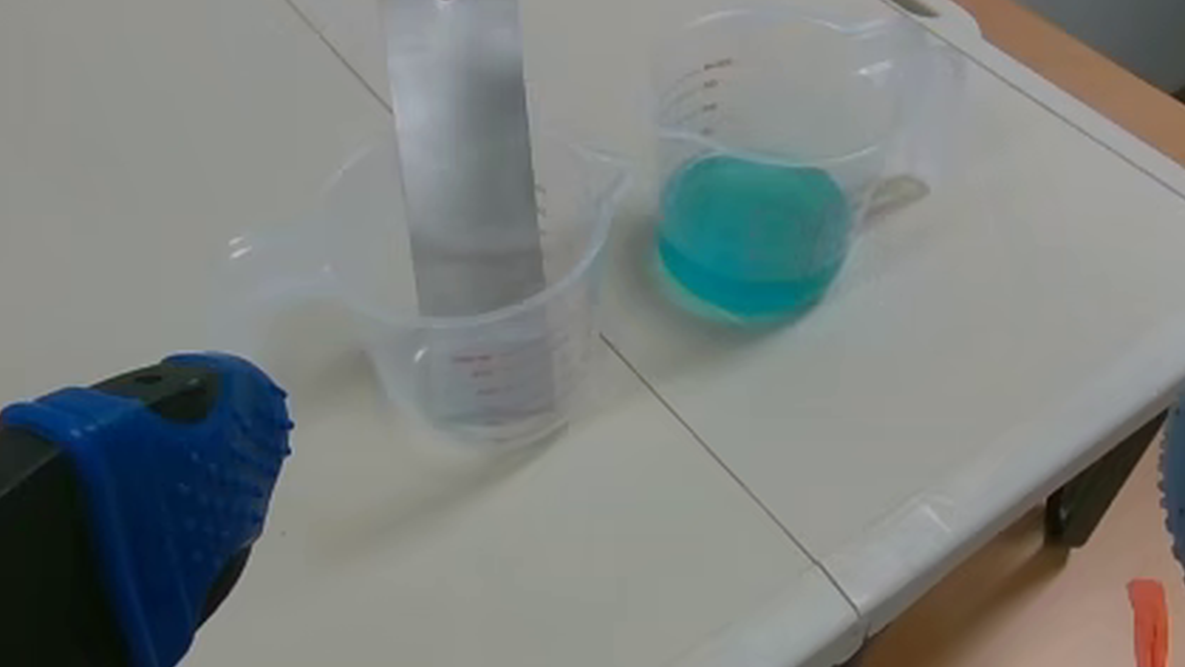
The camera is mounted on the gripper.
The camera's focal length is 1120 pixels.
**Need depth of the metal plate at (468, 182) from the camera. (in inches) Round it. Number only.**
15

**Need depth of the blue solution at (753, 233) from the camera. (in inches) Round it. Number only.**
16

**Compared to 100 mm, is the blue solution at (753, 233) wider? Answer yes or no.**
No.

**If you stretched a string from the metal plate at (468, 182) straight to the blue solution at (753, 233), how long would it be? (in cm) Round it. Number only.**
11

